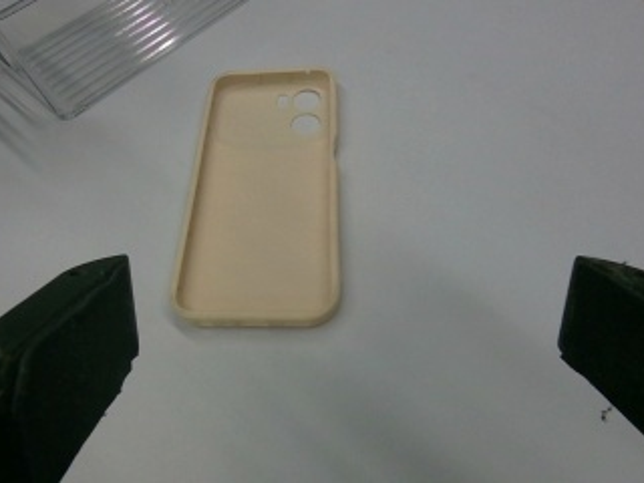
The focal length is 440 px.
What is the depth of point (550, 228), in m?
0.218
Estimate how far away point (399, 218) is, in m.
0.227
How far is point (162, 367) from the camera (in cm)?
19.7
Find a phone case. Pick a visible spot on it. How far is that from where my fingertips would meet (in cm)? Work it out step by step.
Where the fingertips would meet: pixel (341, 266), depth ≈ 11.2 cm
Phone case: pixel (258, 264), depth ≈ 22.0 cm
Ahead = object depth − fingertip depth = 22.0 − 11.2 = 10.8 cm
Right of the fingertips ≈ -3.3 cm
Down from the fingertips ≈ 0.5 cm
Total distance = √(ahead² + right² + down²) = √(10.8² + (-3.3)² + 0.5²) = 11.3 cm
